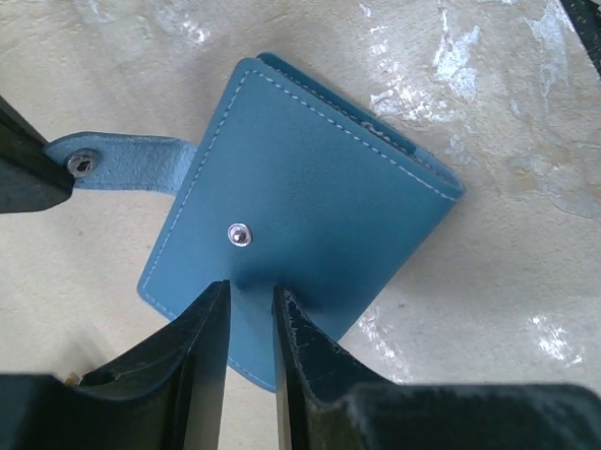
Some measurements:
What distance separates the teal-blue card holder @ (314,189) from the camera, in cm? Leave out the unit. 13.5
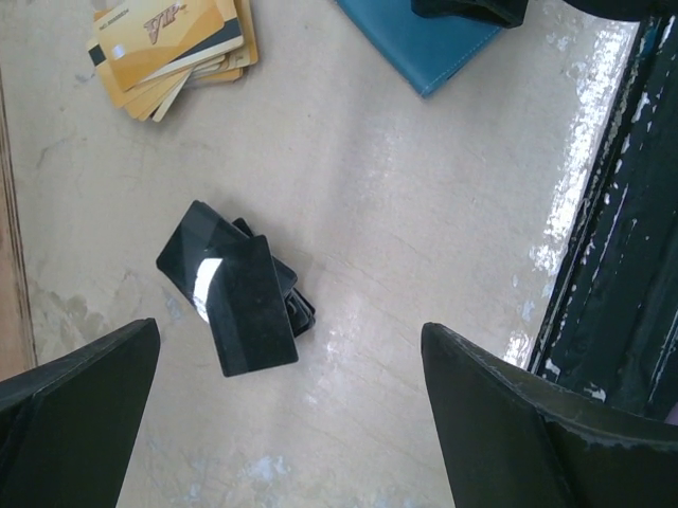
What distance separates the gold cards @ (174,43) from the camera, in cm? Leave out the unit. 29.9
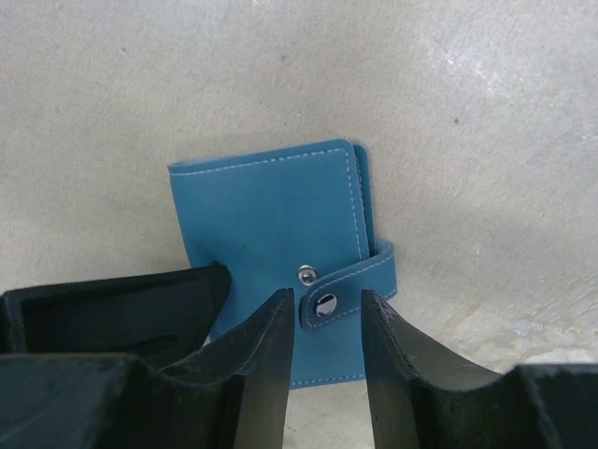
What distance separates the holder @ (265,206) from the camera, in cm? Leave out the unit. 16.2
